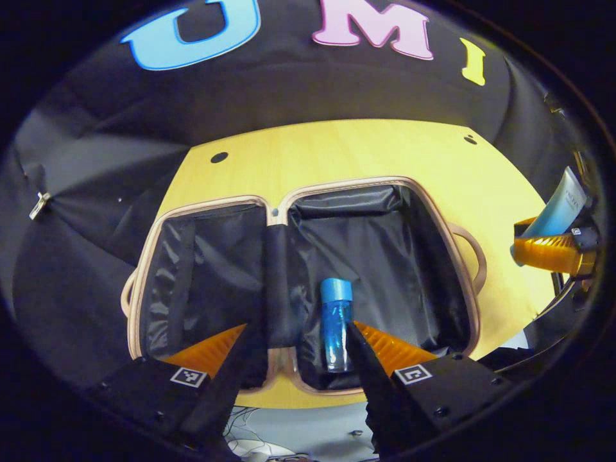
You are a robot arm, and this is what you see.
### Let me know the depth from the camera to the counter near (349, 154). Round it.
46 cm

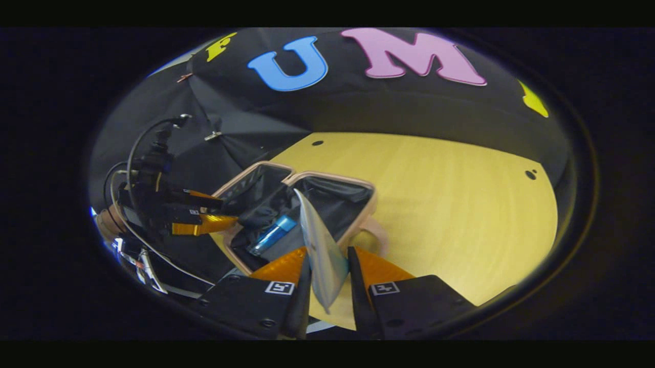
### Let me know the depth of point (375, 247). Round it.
27 cm

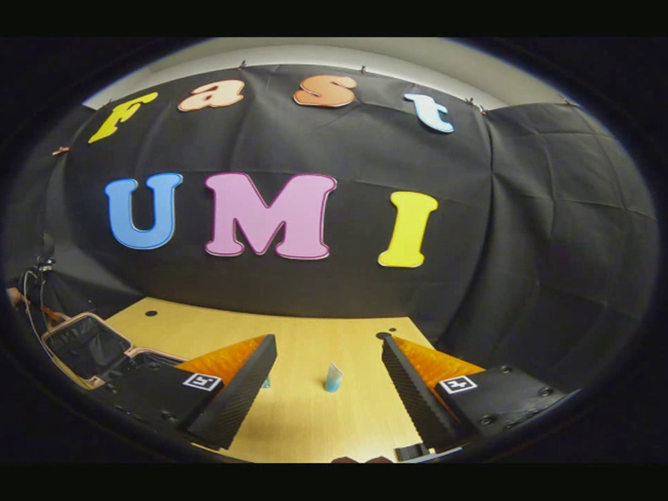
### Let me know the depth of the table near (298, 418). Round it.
29 cm

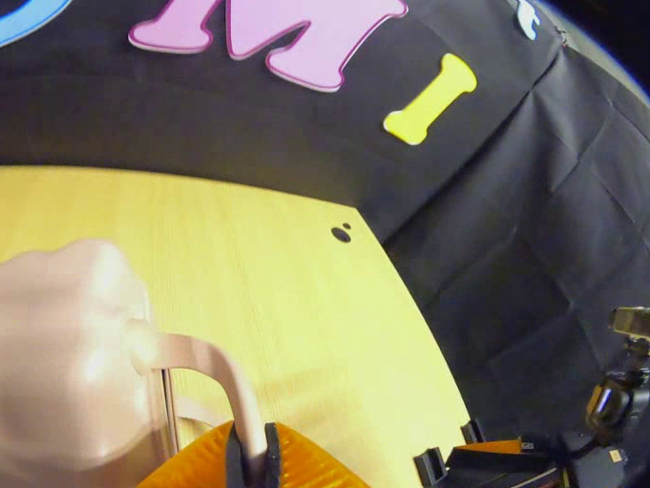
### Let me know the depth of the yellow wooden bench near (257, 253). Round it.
52 cm

